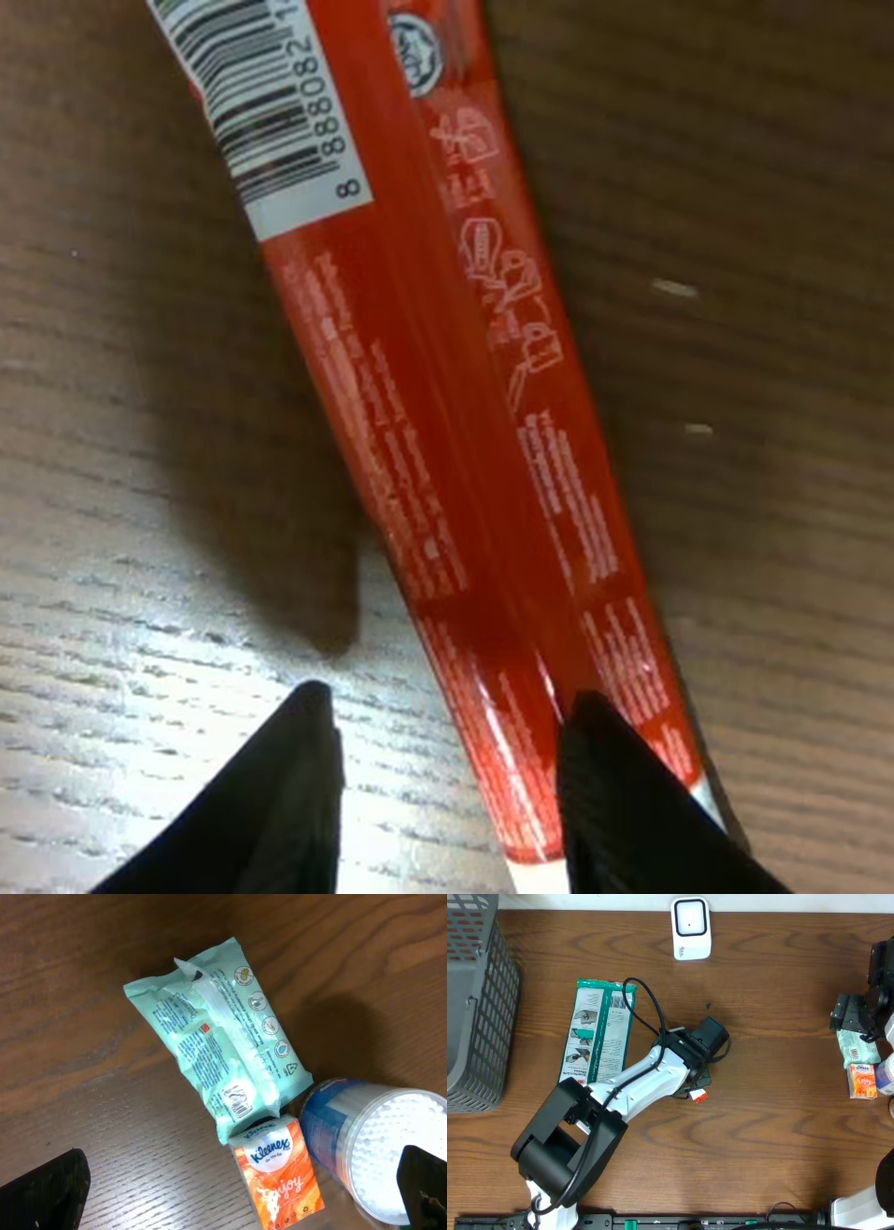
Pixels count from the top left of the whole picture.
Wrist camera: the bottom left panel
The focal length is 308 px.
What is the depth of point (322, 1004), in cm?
24.6
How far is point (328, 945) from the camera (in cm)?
24.3
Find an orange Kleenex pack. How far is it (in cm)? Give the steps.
Pixel: (276, 1169)
Edges: (248, 1186), (311, 1161)
Size in the image = sqrt((311 - 248)^2 + (1186 - 1161)^2) = 68 px
Real size ≈ 5.1 cm
Distance from the camera = focal length * real size / size in the image = 308 * 5.1 / 68 = 23.1 cm
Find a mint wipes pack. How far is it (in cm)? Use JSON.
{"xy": [217, 1036], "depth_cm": 20.9}
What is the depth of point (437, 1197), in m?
0.08
